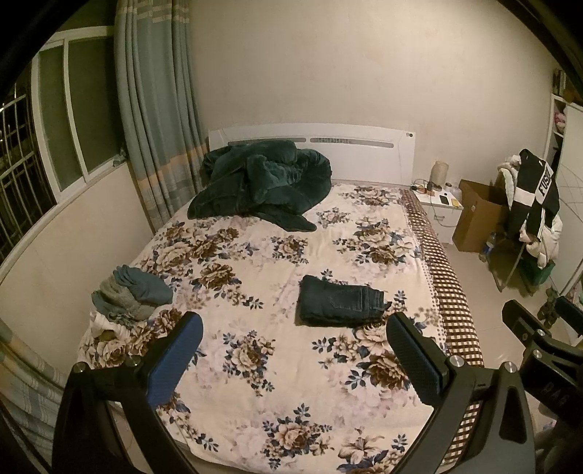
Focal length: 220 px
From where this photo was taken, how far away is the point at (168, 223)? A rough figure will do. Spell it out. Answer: One hundred forty-three centimetres
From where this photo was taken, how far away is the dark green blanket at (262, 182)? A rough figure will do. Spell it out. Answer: One hundred thirty-seven centimetres
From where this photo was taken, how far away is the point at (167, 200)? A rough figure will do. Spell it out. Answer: One hundred sixty centimetres
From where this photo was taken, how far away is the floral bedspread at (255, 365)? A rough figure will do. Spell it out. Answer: Seventy-one centimetres
